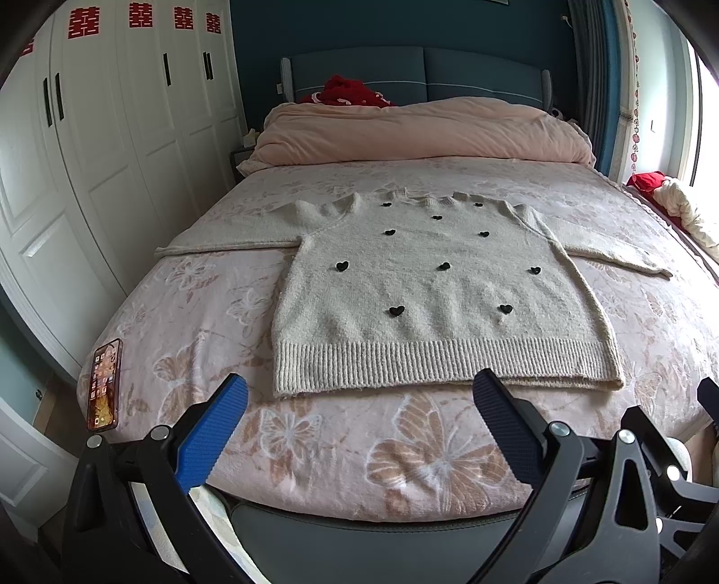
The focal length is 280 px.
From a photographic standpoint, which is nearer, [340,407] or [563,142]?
[340,407]

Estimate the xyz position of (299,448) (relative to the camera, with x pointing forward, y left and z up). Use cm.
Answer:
(24.0, 5.9, -15.7)

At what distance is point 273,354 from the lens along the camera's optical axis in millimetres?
331

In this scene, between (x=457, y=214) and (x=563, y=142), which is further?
(x=563, y=142)

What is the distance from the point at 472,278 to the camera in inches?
16.11

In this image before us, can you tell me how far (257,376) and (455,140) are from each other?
1.109m

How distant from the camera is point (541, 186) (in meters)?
0.761

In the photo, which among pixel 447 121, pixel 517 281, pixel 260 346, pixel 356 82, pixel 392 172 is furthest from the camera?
pixel 356 82

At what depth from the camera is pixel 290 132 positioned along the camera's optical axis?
0.978m

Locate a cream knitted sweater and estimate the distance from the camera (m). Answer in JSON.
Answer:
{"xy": [432, 292], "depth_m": 0.394}

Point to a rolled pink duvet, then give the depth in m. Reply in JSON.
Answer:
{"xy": [423, 130], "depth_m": 0.942}

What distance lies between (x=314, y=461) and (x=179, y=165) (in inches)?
64.32

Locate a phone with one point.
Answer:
(104,384)

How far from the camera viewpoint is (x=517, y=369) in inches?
10.79

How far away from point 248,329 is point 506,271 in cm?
41.9

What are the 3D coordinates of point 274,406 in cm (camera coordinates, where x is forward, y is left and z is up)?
(27.5, 9.3, -12.6)

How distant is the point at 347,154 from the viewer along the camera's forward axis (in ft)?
3.184

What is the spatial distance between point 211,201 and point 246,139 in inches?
21.77

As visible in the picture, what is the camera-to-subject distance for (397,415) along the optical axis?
0.263 m

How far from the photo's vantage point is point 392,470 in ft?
0.723
